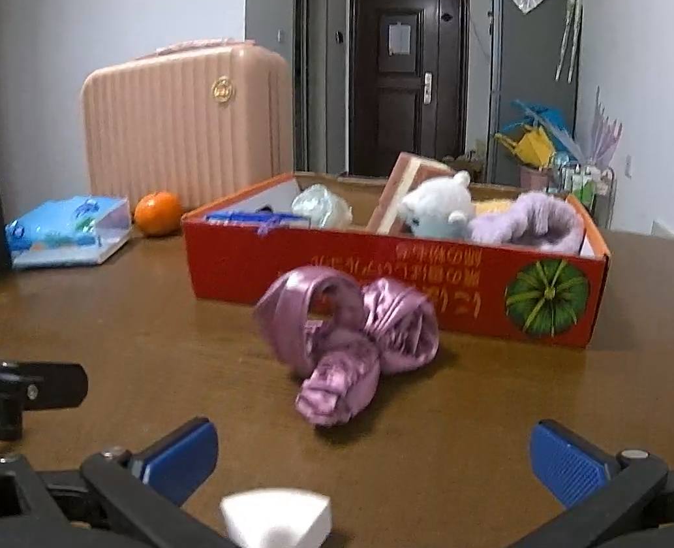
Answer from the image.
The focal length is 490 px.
sensor-to-spot at pixel (x=533, y=177) distance (m)	2.520
can see the white wedge sponge	yes
camera depth of the spot at pixel (x=318, y=153) (m)	4.001
nearer of the white-blue plush and the spot at pixel (x=130, y=278)	white-blue plush
